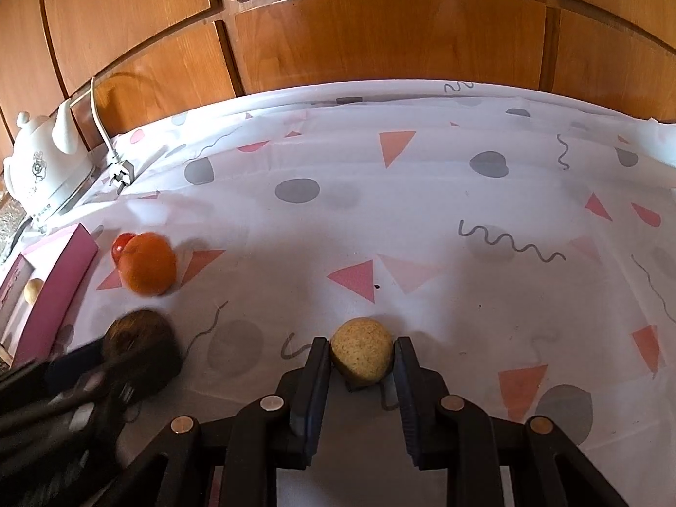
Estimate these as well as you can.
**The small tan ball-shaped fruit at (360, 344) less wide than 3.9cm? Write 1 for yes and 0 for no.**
1

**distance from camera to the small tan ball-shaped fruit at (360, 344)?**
11.1cm.

